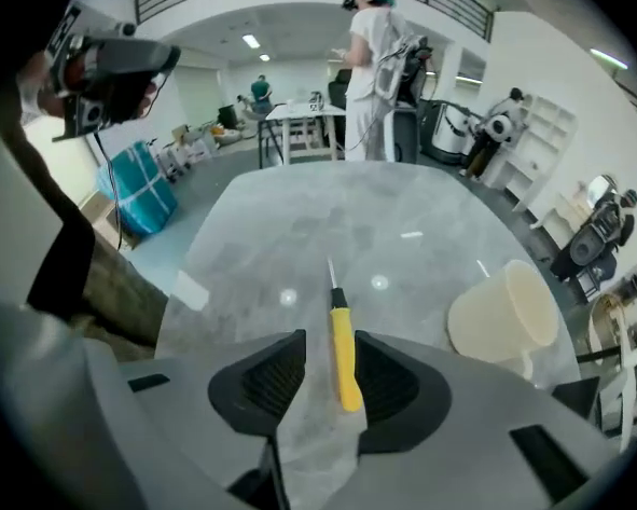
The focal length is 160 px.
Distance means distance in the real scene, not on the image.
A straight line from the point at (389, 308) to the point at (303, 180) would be 31.4 centimetres long.
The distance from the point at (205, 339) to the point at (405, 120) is 123.9 centimetres.
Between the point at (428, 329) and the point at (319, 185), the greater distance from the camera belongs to the point at (319, 185).
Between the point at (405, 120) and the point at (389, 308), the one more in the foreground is the point at (389, 308).
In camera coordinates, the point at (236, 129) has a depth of 400.0 centimetres.
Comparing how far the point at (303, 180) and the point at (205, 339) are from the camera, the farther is the point at (303, 180).
